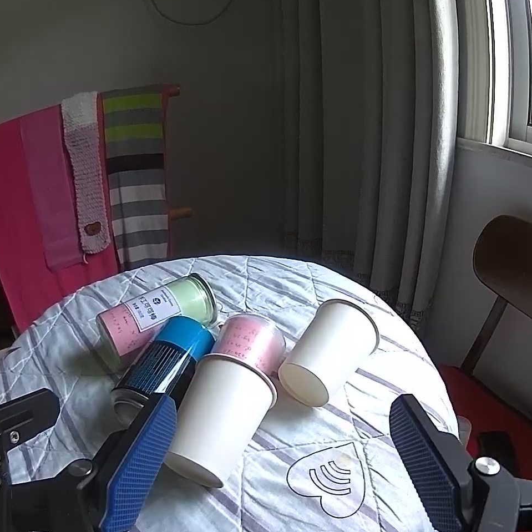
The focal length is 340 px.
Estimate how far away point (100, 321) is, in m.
0.323
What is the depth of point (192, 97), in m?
1.202
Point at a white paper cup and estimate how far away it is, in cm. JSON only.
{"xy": [341, 334], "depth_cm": 29.9}
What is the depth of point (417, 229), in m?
0.797
